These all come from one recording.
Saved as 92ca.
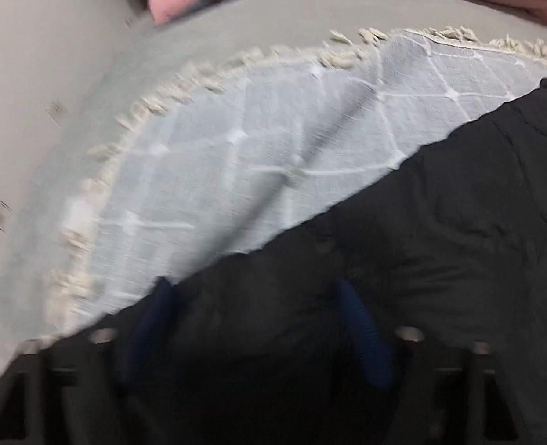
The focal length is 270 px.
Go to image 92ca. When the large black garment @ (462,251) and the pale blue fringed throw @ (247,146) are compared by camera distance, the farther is the pale blue fringed throw.
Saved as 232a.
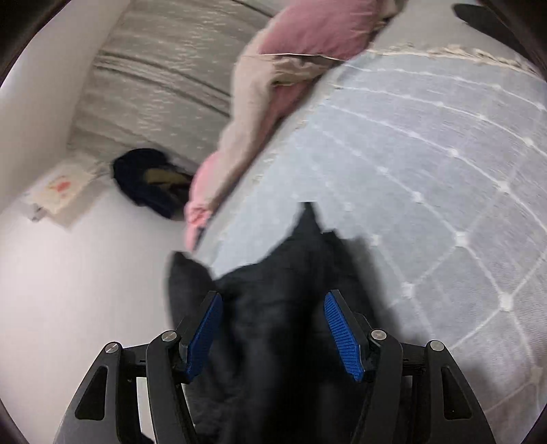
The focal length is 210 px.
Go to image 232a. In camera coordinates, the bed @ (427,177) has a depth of 0.177 meters.
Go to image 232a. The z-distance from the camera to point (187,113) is 1.822 meters.
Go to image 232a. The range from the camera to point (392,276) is 0.182 meters.
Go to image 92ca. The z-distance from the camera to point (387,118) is 0.161 meters.
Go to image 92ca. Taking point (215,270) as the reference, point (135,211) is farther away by 0.033 meters.
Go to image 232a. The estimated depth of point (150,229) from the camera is 1.872 meters.
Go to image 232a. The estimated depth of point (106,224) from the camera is 1.559 meters.
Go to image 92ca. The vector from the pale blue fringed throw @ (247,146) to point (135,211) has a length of 0.088 meters.
